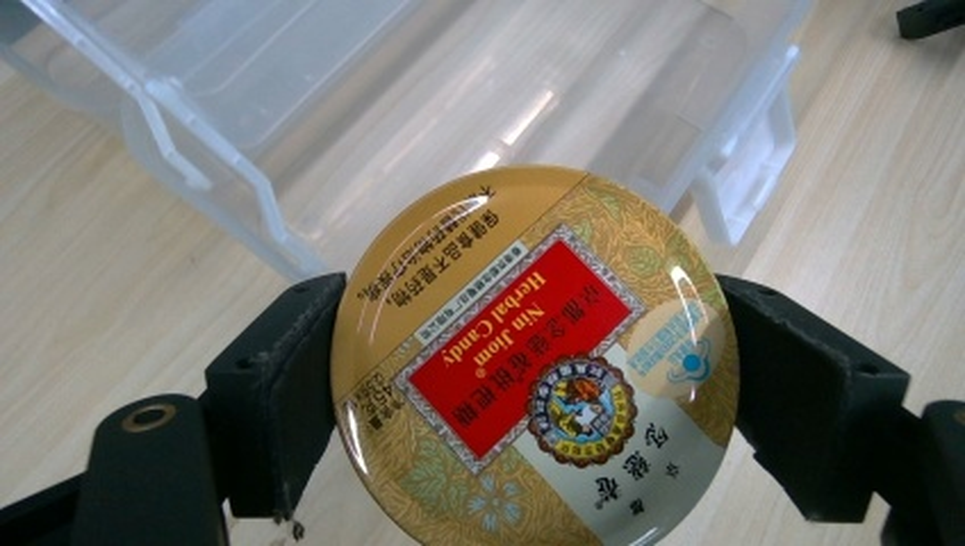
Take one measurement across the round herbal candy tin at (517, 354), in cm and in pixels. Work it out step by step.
True size ≈ 6.6 cm
Opposite edges: (333, 354), (736, 354)
Apparent size = 736 - 333 = 403 px
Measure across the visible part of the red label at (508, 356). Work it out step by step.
True size ≈ 3.4 cm
Opposite edges: (444, 418), (596, 275)
Apparent size = √((596 - 444)² + (418 - 275)²) = 209 px
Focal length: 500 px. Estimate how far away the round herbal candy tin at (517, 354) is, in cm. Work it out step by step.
Depth = focal length · true size / apparent size = 500 · 6.6 / 403 = 8.2 cm
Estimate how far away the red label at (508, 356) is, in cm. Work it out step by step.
Depth = focal length · true size / apparent size = 500 · 3.4 / 209 = 8.1 cm
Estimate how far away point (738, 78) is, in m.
0.314
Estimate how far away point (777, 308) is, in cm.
8.2
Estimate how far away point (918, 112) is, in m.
0.306
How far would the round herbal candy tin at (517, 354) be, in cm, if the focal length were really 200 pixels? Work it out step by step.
Depth = focal length · true size / apparent size = 200 · 6.6 / 403 = 3.3 cm
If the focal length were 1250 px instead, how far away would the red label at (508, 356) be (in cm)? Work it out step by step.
Depth = focal length · true size / apparent size = 1250 · 3.4 / 209 = 20.3 cm
